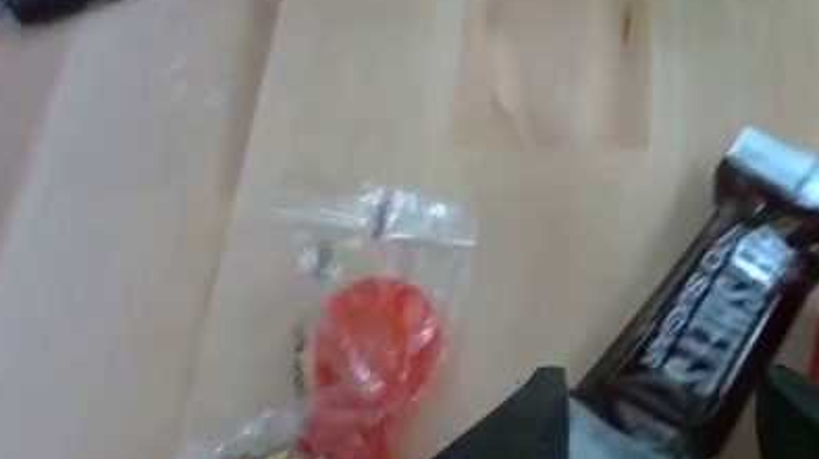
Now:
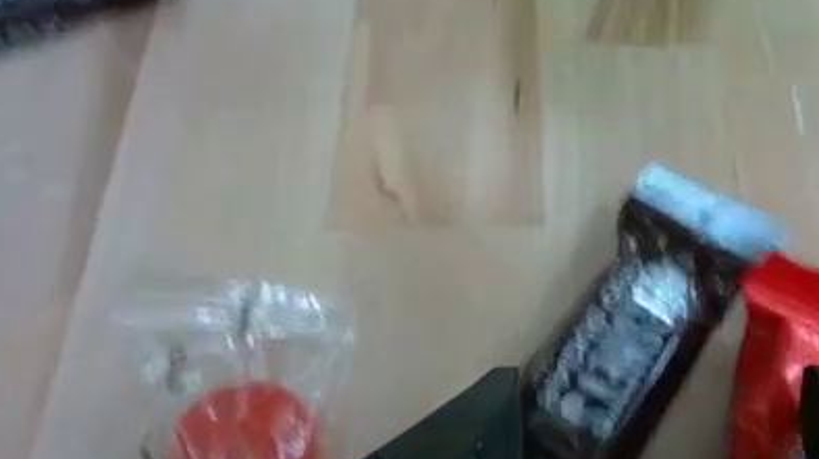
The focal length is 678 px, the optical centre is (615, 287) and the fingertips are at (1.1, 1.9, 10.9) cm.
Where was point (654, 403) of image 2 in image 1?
[756, 361]
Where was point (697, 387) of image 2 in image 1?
[793, 347]
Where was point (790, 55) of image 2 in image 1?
out of view
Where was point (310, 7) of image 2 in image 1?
out of view
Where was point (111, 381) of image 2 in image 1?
[270, 266]
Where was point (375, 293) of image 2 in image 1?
[494, 206]
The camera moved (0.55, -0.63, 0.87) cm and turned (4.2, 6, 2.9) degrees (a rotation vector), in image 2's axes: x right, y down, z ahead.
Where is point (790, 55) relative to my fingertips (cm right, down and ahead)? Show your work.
In image 1: out of view, so can't triangulate
Estimated depth ≈ 16.2 cm
Right of the camera = (x - centre x) × depth / focal length = (790 - 615) × 16.2 / 678 = 4.2 cm
Down from the camera = (y - centre y) × depth / focal length = (55 - 287) × 16.2 / 678 = -5.5 cm
Offset = (right, down, depth) - fingertips = (4.2, -5.5, 16.2) - (1.1, 1.9, 10.9) = (3.1, -7.4, 5.3) cm
Would closing now pinch that exact spot? no
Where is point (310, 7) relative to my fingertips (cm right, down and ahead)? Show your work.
In image 1: out of view, so can't triangulate
Estimated depth ≈ 15.7 cm
Right of the camera = (x - centre x) × depth / focal length = (310 - 615) × 15.7 / 678 = -7.1 cm
Down from the camera = (y - centre y) × depth / focal length = (7 - 287) × 15.7 / 678 = -6.5 cm
Offset = (right, down, depth) - fingertips = (-7.1, -6.5, 15.7) - (1.1, 1.9, 10.9) = (-8.2, -8.4, 4.8) cm
Would closing now pinch that exact spot? no
